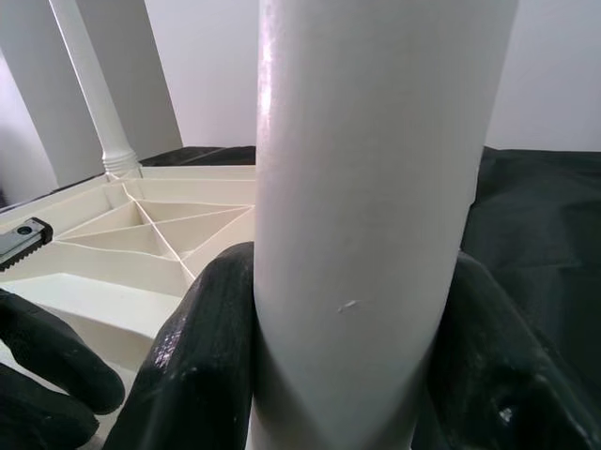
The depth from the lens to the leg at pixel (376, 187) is 2.1 inches.
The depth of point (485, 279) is 2.6 inches.
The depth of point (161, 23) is 33.9 inches.
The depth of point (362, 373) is 2.4 inches.
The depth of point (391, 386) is 2.5 inches.
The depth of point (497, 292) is 2.5 inches.
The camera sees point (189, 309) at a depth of 2.5 inches.
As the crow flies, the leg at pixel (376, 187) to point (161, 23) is 38.5 inches.
